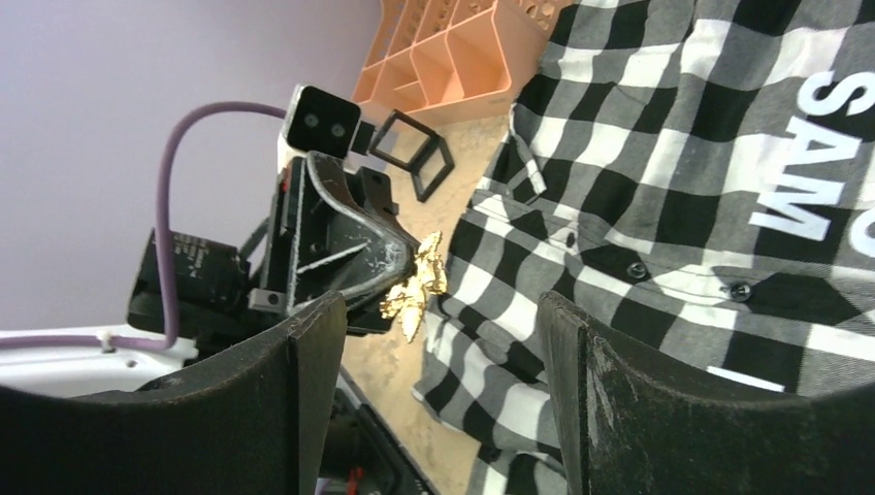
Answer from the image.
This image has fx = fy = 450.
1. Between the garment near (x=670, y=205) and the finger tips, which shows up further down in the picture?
the finger tips
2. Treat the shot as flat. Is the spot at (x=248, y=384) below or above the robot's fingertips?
below
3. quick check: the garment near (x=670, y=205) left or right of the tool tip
right
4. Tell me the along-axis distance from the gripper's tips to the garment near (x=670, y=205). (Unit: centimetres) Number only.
14.6
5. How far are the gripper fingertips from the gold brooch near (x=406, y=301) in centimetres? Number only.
3.9
